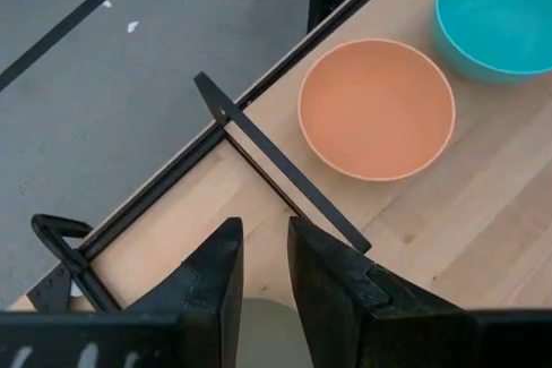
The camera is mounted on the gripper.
I'm curious how wide the orange bowl is. Tell me briefly. -> 147 mm wide.
How far away does the orange bowl sit from the point where this was shot? Tell me briefly. -> Its depth is about 406 mm.
